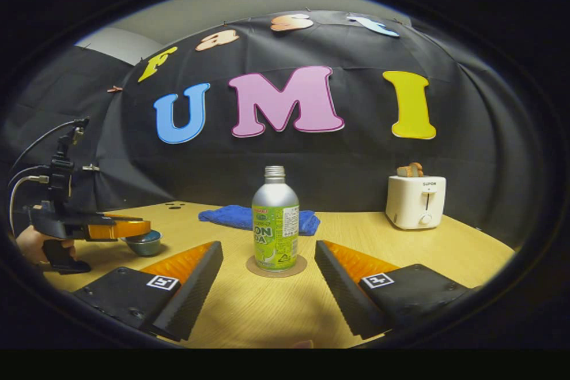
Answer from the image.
With the camera as the reference point, is the white toaster farther or closer than the bottle?
Answer: farther
When the round coaster at pixel column 301, row 265 is moved to the white toaster, does it go right or left in the photo?
Answer: right
Up or down: where is the bottle in the image relative to the round coaster at pixel column 301, row 265?
Answer: up
Relative to the bottle, is the white toaster on the left or the right in the image?
Answer: right
Is the bottle narrow enough for a 8 cm grip?
Answer: yes
